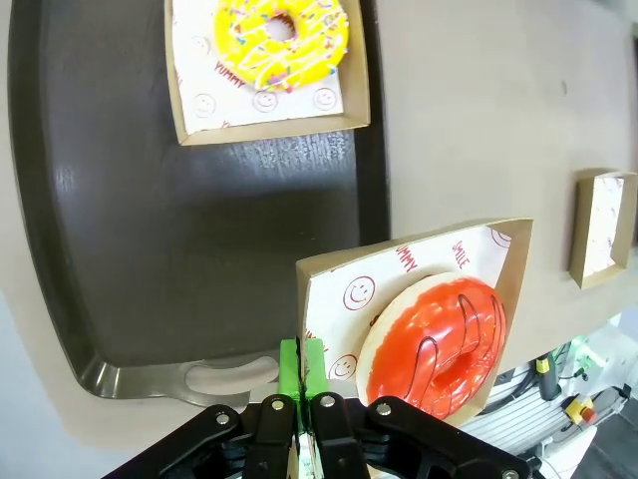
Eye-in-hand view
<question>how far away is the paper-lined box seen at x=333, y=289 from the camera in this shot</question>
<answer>approximately 14.8 cm</answer>
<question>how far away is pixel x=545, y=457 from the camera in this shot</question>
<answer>approximately 75.4 cm</answer>
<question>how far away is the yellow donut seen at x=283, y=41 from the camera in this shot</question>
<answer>approximately 21.7 cm</answer>
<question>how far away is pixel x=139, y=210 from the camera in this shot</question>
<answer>approximately 25.8 cm</answer>
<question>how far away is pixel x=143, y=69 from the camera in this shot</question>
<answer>approximately 22.9 cm</answer>
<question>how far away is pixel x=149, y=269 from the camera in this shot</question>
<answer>approximately 27.2 cm</answer>
